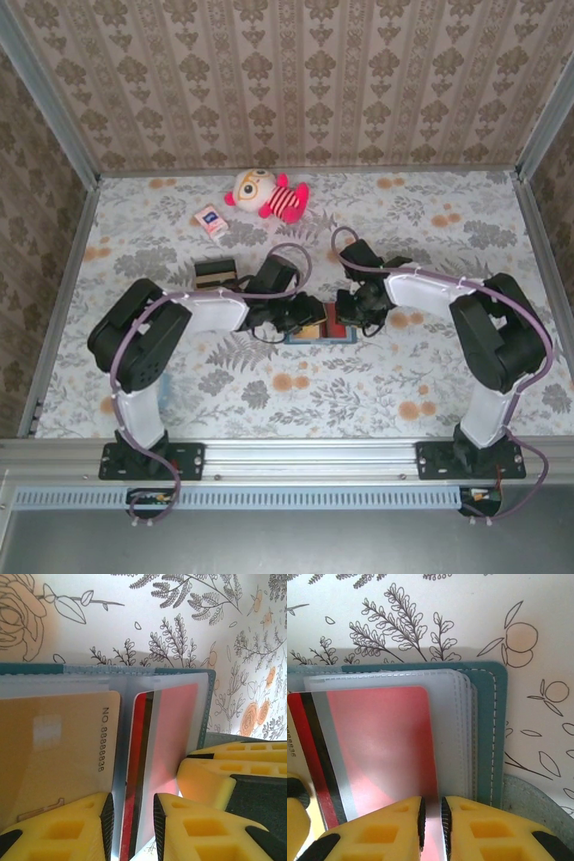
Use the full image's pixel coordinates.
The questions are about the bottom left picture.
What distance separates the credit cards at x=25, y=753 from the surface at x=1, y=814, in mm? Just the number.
18
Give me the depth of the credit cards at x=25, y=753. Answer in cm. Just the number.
6.1
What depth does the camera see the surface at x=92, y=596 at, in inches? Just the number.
3.0
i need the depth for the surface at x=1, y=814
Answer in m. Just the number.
0.060
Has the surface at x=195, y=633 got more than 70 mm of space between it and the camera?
yes
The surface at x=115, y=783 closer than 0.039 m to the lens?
no
